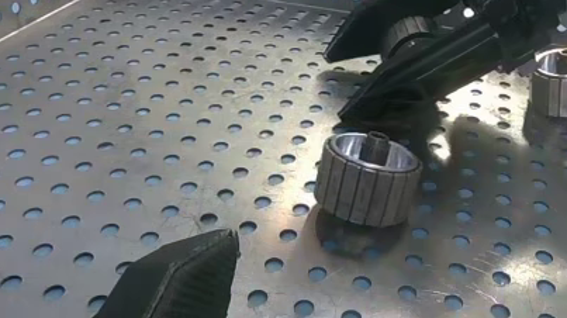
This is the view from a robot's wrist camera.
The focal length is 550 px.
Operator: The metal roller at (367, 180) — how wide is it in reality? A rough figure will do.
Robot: Approx. 3 cm
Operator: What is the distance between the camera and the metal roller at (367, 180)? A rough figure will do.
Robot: Approx. 19 cm
